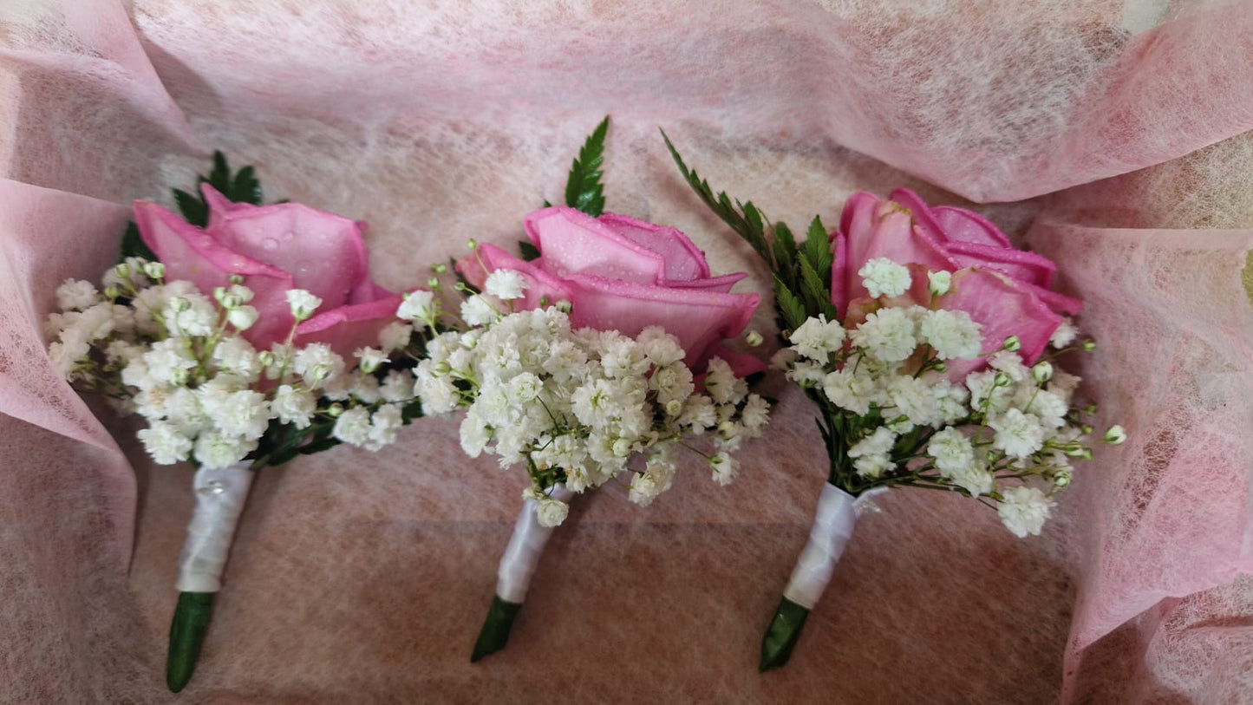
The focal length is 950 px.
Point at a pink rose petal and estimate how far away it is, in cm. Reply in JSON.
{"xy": [662, 312], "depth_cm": 19.2}
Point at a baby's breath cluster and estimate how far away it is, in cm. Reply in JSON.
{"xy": [223, 371], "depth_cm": 19.8}
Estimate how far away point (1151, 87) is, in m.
0.200
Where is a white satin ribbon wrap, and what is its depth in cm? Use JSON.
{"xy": [212, 526], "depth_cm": 22.0}
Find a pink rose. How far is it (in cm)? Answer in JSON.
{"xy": [625, 279], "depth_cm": 19.8}
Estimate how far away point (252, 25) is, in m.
0.215
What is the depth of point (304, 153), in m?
0.241
